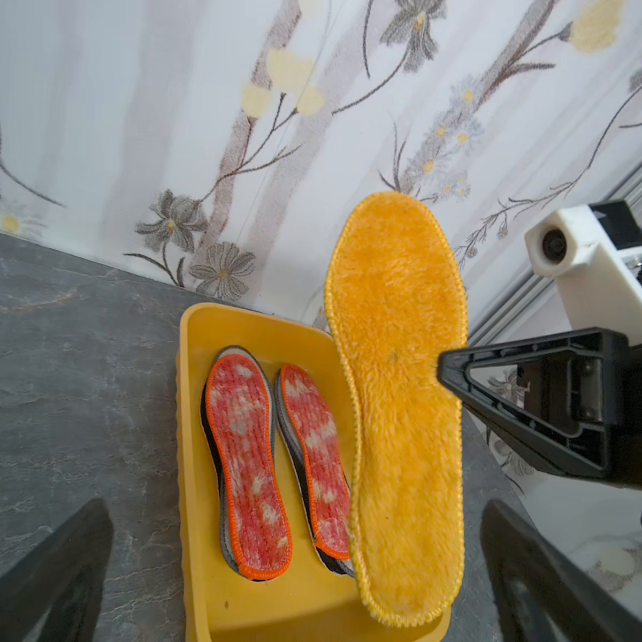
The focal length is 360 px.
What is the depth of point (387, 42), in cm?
45.5
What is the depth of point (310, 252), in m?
0.611
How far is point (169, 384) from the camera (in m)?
0.415
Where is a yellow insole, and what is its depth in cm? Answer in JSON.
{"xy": [396, 295], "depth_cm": 20.2}
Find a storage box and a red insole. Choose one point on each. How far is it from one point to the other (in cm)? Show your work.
Storage box: at (307, 605), depth ≈ 32.2 cm
Red insole: at (239, 409), depth ≈ 40.0 cm
Gap across the image ≈ 16.4 cm
Depth gap = 40.0 - 32.2 = 7.8 cm
Distance = sqrt(gap across the image^2 + depth gap^2) = sqrt(16.4^2 + 7.8^2) = 18.2 cm
